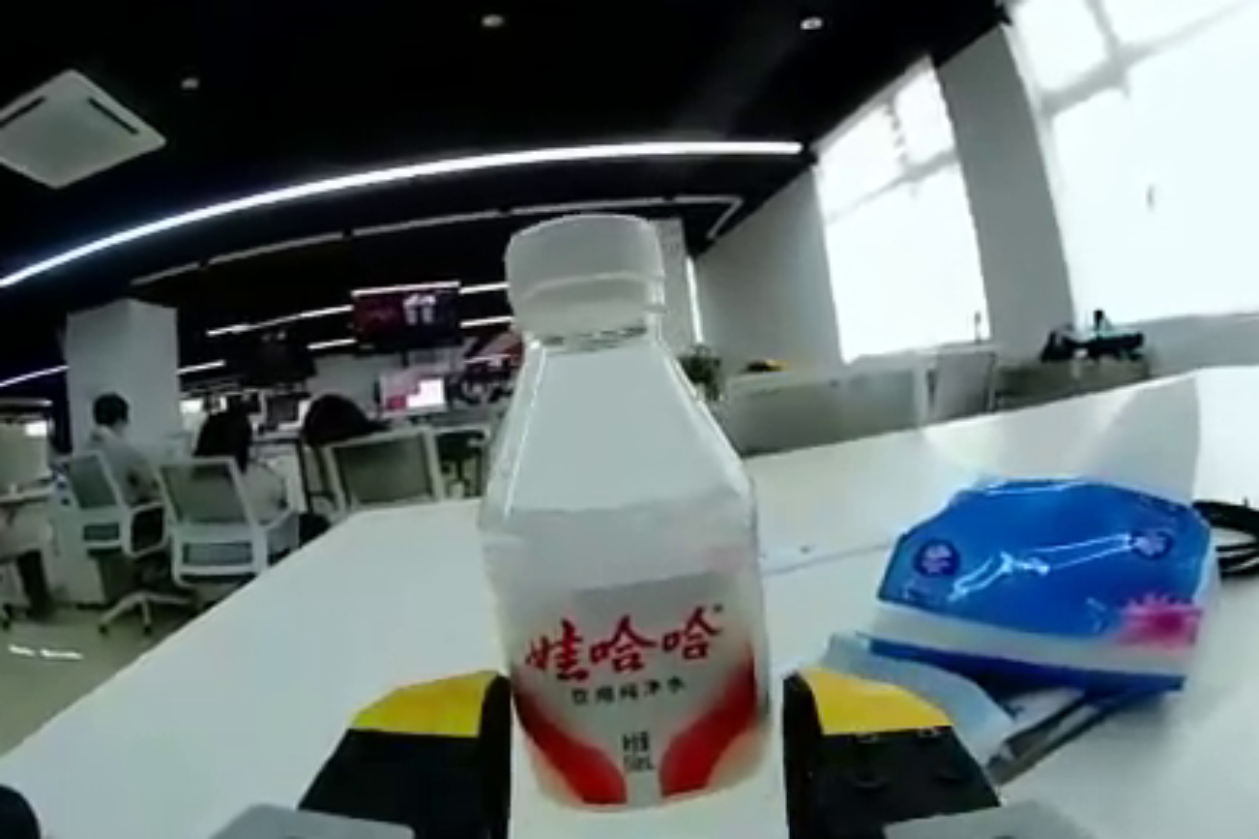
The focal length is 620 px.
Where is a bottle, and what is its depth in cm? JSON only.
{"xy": [619, 512], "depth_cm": 10.5}
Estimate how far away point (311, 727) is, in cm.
24.1
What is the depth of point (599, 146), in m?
4.13
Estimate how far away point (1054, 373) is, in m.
2.23
